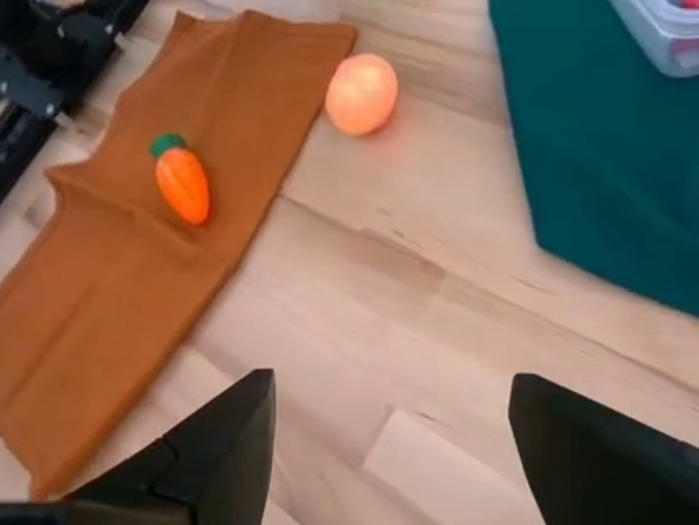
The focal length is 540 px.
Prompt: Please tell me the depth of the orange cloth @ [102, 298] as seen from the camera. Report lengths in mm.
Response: about 462 mm

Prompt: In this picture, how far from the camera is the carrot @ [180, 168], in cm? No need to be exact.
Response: about 44 cm

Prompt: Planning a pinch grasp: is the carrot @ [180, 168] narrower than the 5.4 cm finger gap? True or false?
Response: true

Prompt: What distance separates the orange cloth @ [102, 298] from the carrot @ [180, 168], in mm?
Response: about 131 mm

